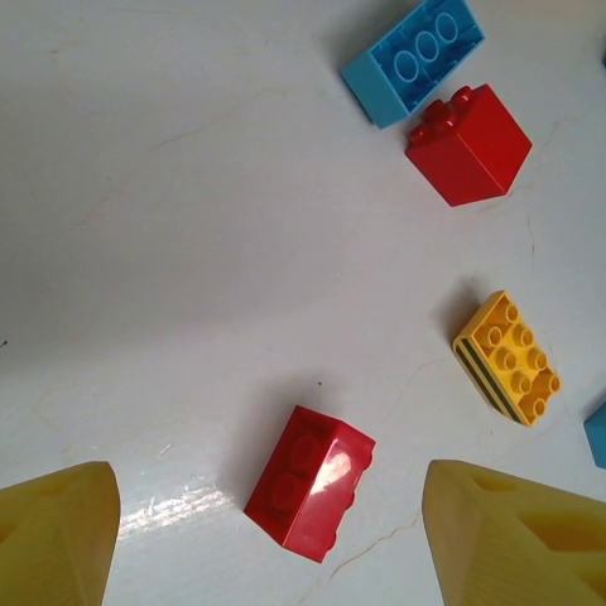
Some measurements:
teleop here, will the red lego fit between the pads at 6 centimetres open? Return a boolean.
True
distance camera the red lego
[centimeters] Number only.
17.5
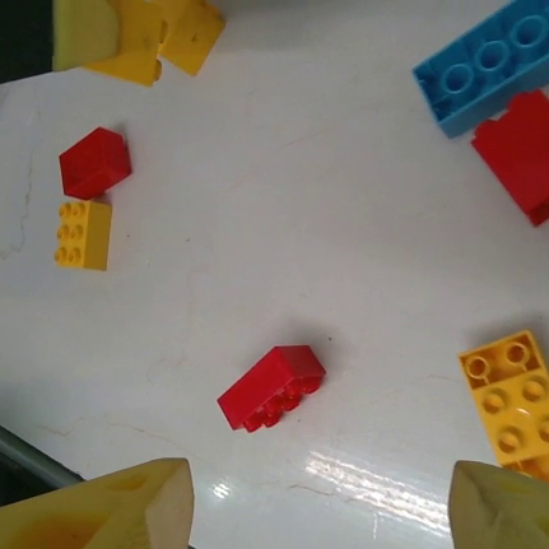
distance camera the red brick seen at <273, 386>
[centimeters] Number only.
24.5
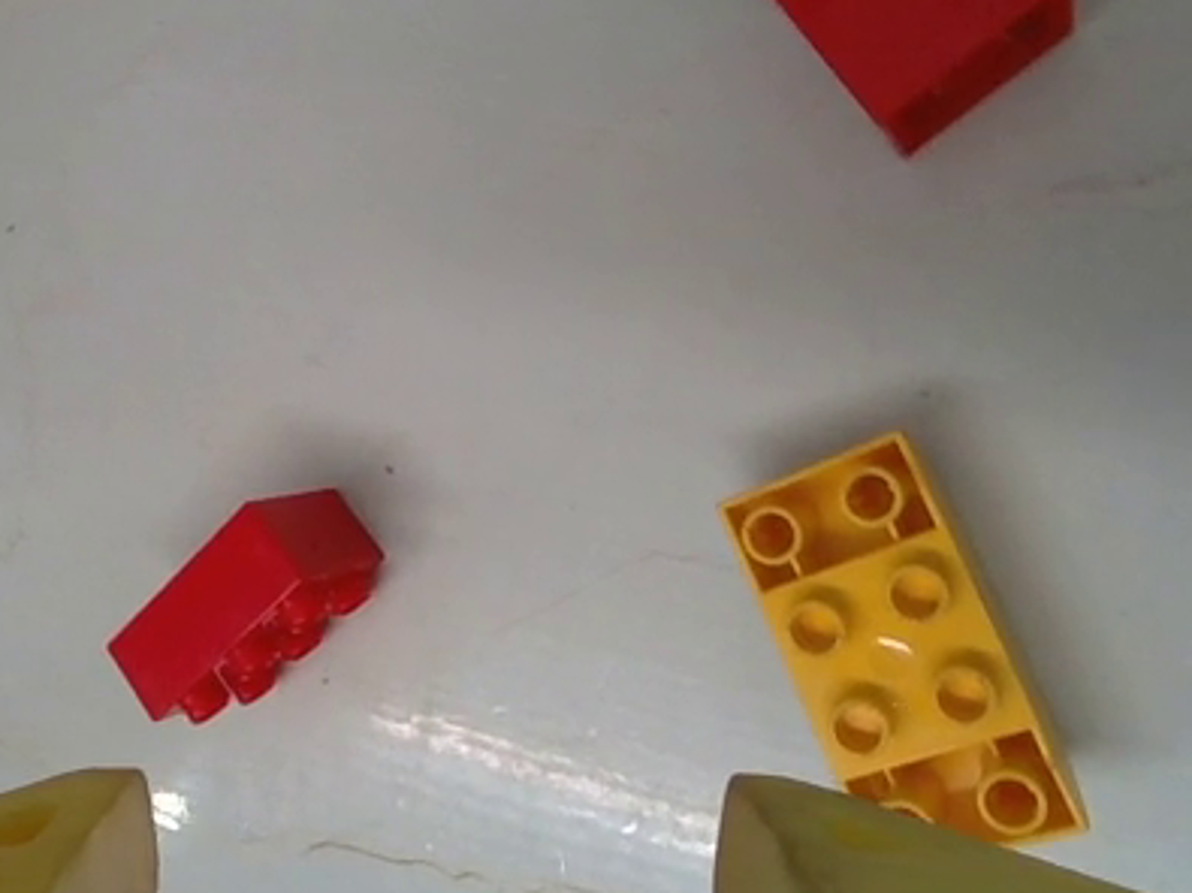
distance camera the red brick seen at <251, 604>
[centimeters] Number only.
22.3
